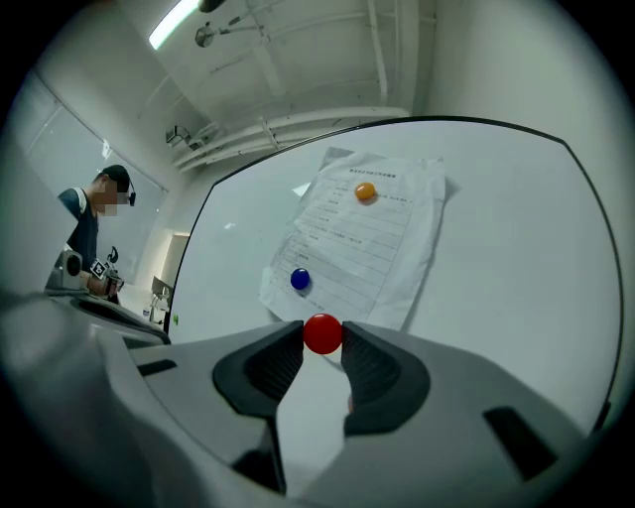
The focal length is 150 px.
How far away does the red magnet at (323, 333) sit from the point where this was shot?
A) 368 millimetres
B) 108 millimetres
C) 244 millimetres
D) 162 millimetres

B

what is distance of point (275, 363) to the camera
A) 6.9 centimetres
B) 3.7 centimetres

A

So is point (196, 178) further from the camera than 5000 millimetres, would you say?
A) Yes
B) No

B

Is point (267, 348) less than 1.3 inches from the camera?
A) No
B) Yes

A

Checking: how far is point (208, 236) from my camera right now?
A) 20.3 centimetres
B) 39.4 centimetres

B

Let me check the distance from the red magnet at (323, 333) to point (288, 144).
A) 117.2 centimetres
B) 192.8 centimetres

B

